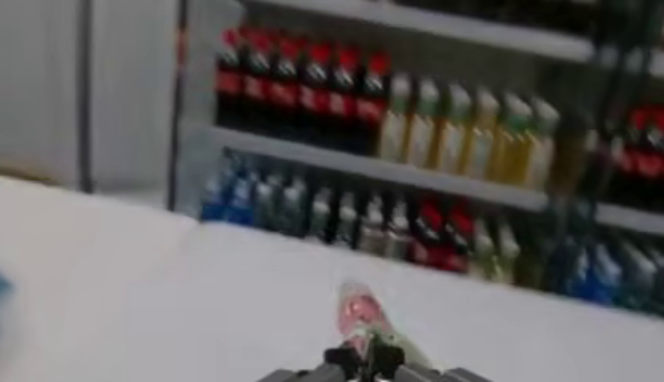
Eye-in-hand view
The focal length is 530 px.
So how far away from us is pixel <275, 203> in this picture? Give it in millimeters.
1397 millimeters.
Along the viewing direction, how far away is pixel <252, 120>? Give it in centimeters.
136.6 centimeters.
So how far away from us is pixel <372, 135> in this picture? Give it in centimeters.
134.4 centimeters.
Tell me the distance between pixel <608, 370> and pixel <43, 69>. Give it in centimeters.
214.6 centimeters.
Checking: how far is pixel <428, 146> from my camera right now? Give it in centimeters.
132.0 centimeters.
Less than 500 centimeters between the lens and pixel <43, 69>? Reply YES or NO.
YES.
